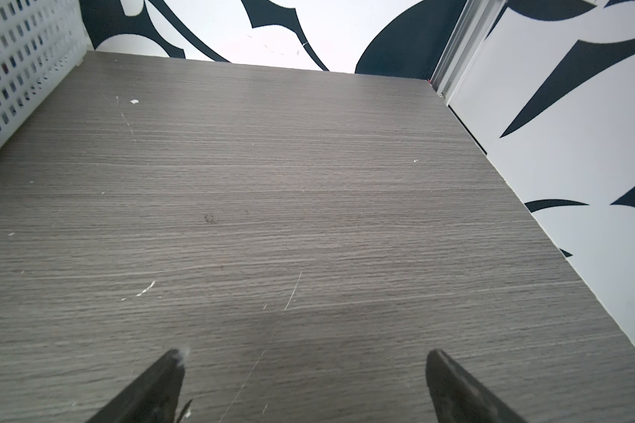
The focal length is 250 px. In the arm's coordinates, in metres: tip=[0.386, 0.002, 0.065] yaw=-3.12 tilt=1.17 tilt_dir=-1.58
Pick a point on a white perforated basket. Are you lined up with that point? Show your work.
White perforated basket: at (26, 41)
Going straight down, the gripper lands at: (296, 386)
Offset right in the picture ~ -0.259 m
Offset up in the picture ~ 0.245 m
Picture right, in the arm's axes = (cos(yaw), sin(yaw)) = (cos(-3.12), sin(-3.12)) = (-1.000, -0.022)
Picture up, in the arm's axes = (-sin(yaw), cos(yaw)) = (0.022, -1.000)
Move = offset right * picture right + offset up * picture up = -0.259 * (-1.000, -0.022) + 0.245 * (0.022, -1.000) = (0.264, -0.239) m
Goal = tip + move = (0.386, 0.002) + (0.264, -0.239) = (0.650, -0.237) m
Distance to move = sqrt(0.264**2 + (-0.239)**2) = 0.356 m
Lined up (within 0.02 m)? 0.356 >= 0.02, so no
